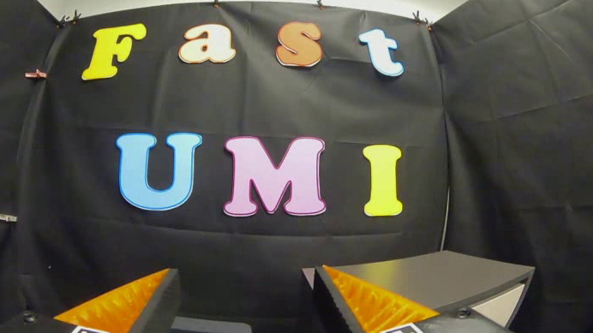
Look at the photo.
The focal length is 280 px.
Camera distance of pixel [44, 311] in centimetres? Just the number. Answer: 62.8
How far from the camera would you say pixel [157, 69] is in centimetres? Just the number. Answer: 92.9
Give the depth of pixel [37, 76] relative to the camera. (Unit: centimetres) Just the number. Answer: 73.7
